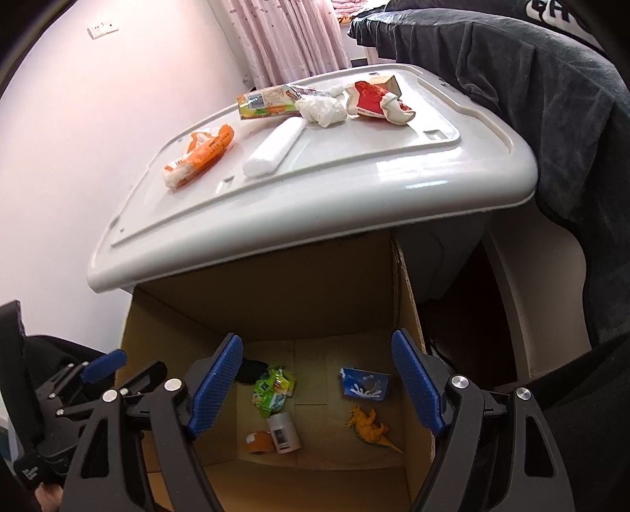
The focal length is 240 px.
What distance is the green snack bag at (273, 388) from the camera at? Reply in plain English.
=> About 423 mm.
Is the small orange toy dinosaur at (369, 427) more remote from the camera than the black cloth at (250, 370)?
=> no
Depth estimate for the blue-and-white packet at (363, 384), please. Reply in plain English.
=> About 368 mm from the camera.
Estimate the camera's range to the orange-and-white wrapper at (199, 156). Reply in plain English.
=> Roughly 261 mm from the viewpoint.
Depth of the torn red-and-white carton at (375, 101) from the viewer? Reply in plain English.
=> Maybe 204 mm.
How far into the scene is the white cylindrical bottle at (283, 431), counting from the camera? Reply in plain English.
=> Roughly 369 mm from the viewpoint.
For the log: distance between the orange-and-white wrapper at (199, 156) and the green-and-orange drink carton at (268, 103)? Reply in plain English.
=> Close to 124 mm.
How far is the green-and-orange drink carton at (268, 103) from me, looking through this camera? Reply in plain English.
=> The depth is 280 mm.
